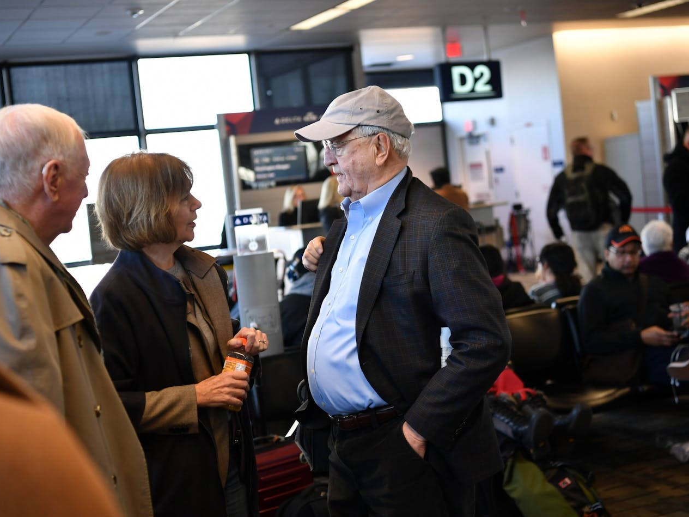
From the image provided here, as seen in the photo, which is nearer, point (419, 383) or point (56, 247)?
point (419, 383)

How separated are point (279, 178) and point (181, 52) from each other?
2391 millimetres

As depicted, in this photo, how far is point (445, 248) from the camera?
6.18ft

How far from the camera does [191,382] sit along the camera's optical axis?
6.46 feet

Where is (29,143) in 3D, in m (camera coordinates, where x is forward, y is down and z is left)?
(1.46, -0.22, 0.61)

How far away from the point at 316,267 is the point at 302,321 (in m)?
1.82

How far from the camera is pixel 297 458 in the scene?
10.3ft

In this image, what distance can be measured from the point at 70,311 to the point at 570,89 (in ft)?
43.8

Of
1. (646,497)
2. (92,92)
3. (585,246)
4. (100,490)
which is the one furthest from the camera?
(92,92)

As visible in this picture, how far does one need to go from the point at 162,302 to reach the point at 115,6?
6.90m

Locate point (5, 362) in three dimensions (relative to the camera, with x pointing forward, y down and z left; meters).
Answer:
(1.26, 0.17, 0.56)

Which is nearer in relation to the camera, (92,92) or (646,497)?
(646,497)

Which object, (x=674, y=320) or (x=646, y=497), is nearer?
(x=646, y=497)

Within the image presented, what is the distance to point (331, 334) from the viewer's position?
202cm

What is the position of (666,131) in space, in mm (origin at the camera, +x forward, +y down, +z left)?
(11082, -1820, -4603)

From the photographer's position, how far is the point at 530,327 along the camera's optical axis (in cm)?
461

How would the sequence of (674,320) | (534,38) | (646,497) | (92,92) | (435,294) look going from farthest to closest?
(534,38), (92,92), (674,320), (646,497), (435,294)

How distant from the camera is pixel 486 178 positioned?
1653cm

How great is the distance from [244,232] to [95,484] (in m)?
3.28

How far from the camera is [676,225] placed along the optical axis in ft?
23.5

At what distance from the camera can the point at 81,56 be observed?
10640 millimetres

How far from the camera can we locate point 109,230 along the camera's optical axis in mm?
1989

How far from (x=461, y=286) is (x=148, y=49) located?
9.81 meters
